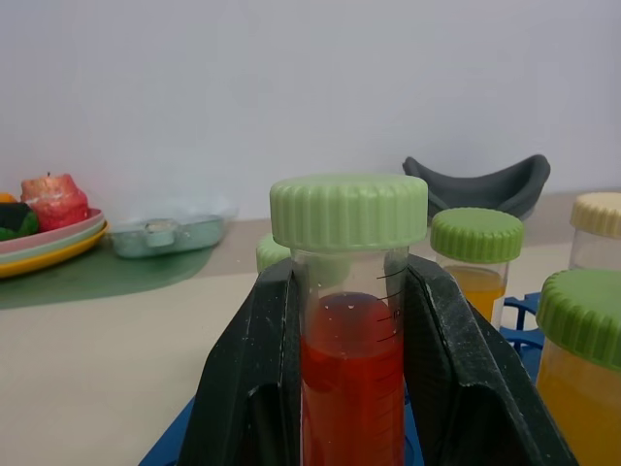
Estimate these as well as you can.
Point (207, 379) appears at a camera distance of 6.1 cm.
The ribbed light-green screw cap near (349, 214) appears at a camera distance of 7.0 cm.
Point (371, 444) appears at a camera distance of 8.8 cm.
